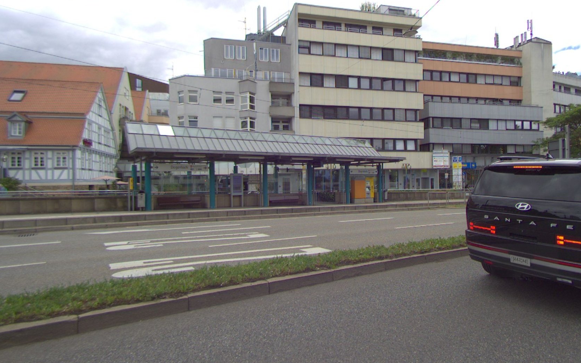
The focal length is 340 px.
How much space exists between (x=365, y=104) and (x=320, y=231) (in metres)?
36.0

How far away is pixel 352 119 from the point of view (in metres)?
43.1

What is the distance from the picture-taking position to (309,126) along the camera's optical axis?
138 feet

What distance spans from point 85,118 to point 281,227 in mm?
28755

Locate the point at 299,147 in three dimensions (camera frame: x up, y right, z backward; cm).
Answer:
(236, 69, -2496)

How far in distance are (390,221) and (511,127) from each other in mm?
52656

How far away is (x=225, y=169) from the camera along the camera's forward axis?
131 feet

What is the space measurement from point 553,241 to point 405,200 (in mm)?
25872

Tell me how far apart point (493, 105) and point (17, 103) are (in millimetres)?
60541

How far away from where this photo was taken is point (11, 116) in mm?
30074

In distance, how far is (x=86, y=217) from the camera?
15.3m

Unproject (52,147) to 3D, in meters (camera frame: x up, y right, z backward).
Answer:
(2.81, -20.11, -30.25)

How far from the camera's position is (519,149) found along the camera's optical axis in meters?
53.9

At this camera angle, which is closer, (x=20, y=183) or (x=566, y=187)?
(x=566, y=187)

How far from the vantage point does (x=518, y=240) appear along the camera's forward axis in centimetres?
375

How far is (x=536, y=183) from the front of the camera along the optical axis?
17.8 ft

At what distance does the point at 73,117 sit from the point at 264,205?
2194 centimetres

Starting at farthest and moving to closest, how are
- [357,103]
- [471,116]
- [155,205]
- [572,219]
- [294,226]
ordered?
[471,116], [357,103], [155,205], [294,226], [572,219]

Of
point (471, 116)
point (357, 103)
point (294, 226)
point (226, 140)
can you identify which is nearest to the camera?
point (294, 226)

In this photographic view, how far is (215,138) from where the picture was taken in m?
22.2

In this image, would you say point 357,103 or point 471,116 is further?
point 471,116

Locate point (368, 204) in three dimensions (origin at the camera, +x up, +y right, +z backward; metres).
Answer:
(-1.54, 5.50, -23.82)

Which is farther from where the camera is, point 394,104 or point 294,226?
point 394,104
